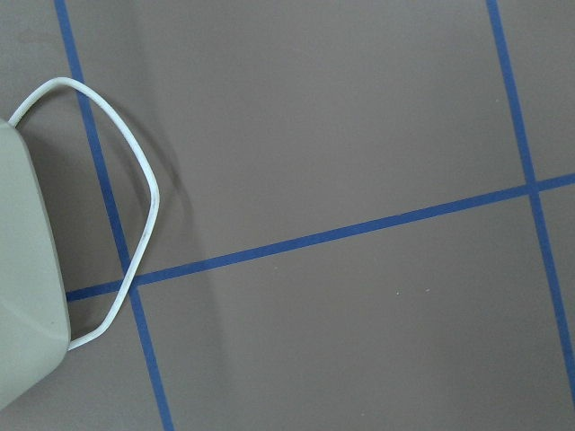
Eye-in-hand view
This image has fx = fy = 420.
Work out whether point (5, 179) or point (388, 345) is the more distant one.
point (388, 345)
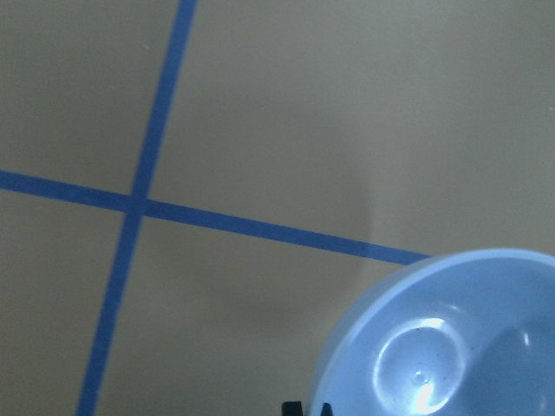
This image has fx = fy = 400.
Work out whether point (301, 125) or point (381, 378) is the more distant one.
point (301, 125)
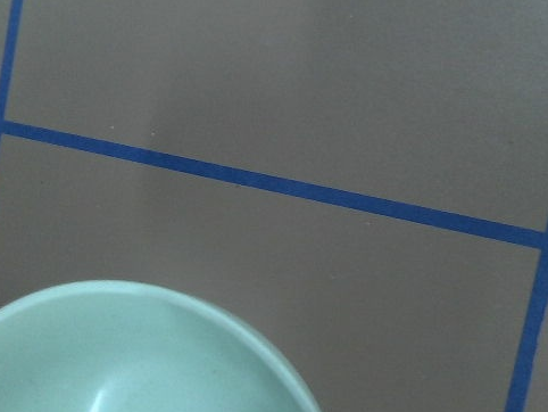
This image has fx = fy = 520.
Work out whether point (537, 149) or point (132, 212) is the more distant one.
point (132, 212)
